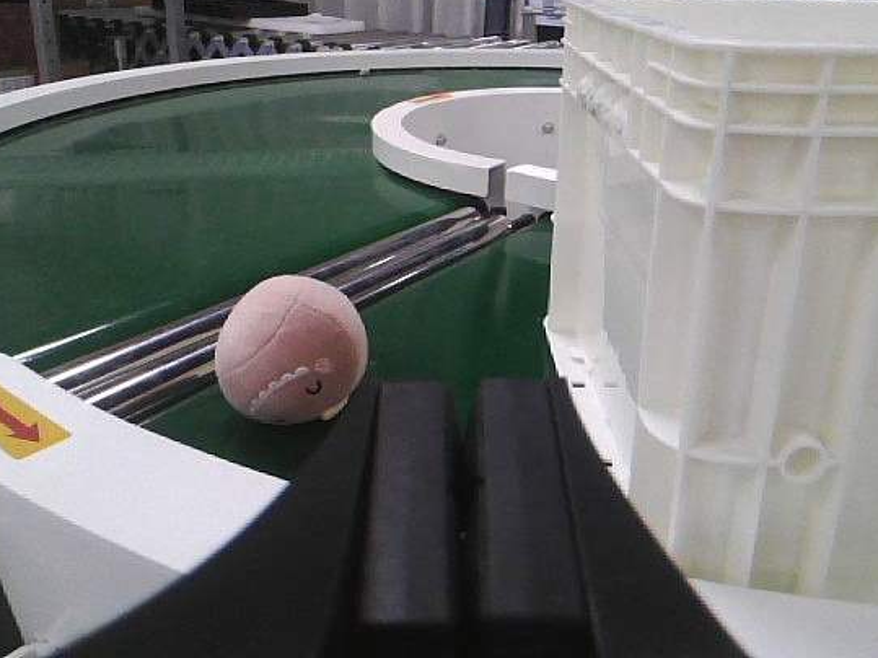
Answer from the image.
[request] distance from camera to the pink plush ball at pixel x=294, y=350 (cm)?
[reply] Somewhere near 42.3cm.
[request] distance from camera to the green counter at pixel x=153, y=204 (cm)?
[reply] Somewhere near 80.9cm.
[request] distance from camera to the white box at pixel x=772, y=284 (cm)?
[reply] Somewhere near 26.8cm.
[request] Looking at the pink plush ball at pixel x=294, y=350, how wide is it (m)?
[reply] Looks like 0.082m.
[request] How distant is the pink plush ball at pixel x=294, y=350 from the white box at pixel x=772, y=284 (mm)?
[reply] Around 250mm.
